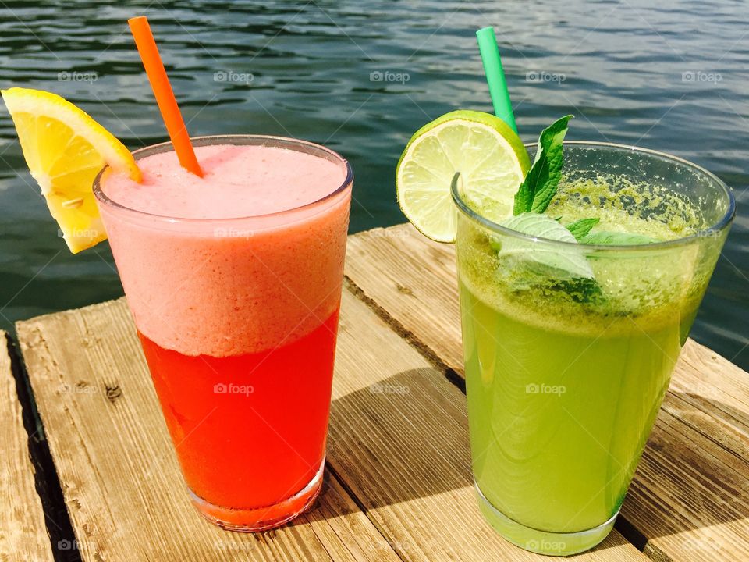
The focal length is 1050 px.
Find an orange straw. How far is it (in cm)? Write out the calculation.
Location: (163, 94)
Opposite edges: (135, 17), (196, 175)
Span in the image = √((196 - 135)² + (175 - 17)²) = 169 px
True span ≈ 5.7 cm
Depth = focal length × true span / span in the image = 1050 × 5.7 / 169 = 35.4 cm
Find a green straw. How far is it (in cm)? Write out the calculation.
Location: (495, 76)
Opposite edges: (483, 28), (516, 132)
Span in the image = √((516 - 483)² + (132 - 28)²) = 109 px
True span ≈ 4.0 cm
Depth = focal length × true span / span in the image = 1050 × 4.0 / 109 = 38.5 cm
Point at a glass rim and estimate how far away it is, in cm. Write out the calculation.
Location: (619, 248)
Opposite edges: (459, 208), (733, 199)
Span in the image = √((733 - 459)² + (208 - 199)²) = 274 px
True span ≈ 8.6 cm
Depth = focal length × true span / span in the image = 1050 × 8.6 / 274 = 33.0 cm
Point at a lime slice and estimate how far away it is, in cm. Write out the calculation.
Location: (466, 156)
Opposite edges: (400, 208), (516, 134)
Span in the image = √((516 - 400)² + (208 - 134)²) = 138 px
True span ≈ 4.8 cm
Depth = focal length × true span / span in the image = 1050 × 4.8 / 138 = 36.5 cm
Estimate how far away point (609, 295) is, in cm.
32.2
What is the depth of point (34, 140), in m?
0.358
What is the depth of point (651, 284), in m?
0.323
